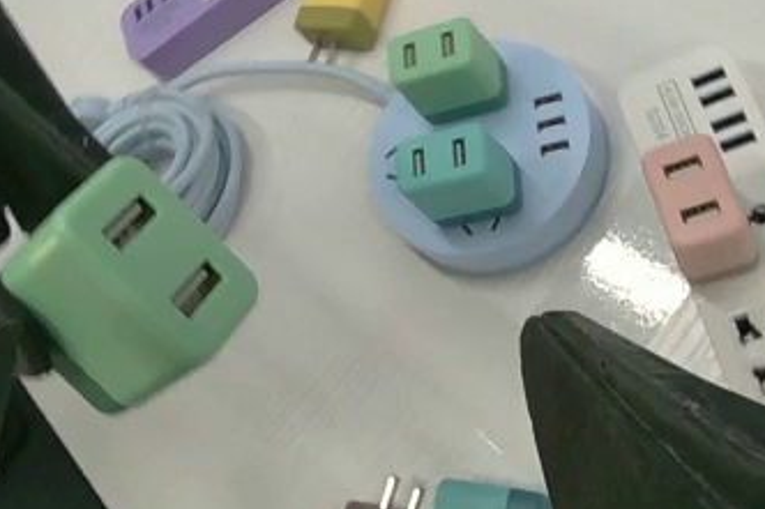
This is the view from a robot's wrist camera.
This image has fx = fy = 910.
To keep the green plug at pixel [448, 67] from colliding with the pink plug at pixel [713, 240], which sideways direction in the image should it not be moved, left or right?
Answer:
right
Which side edge, left or right, could the pink plug at pixel [713, 240] reach with the shorter sideways trip?
Answer:
right
Which side of the photo, top or bottom, should a crop start from so that the teal plug at pixel [457, 173] disappears before the green plug at pixel [448, 67]?
Answer:
bottom
Turn the image upside down: which of the green plug at pixel [448, 67] or the pink plug at pixel [713, 240] would now appear lower?
Answer:
the green plug
